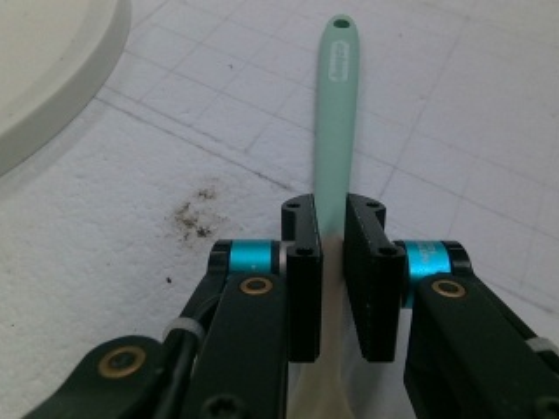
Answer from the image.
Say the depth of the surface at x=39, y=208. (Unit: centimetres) About 12.0 centimetres.
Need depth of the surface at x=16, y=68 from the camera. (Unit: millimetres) About 136 millimetres.
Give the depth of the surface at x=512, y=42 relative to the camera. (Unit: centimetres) About 16.5 centimetres.
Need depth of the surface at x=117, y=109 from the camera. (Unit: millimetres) About 142 millimetres.
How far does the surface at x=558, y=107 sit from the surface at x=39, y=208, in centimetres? About 19.1 centimetres.
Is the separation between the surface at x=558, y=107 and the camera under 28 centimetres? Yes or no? Yes.
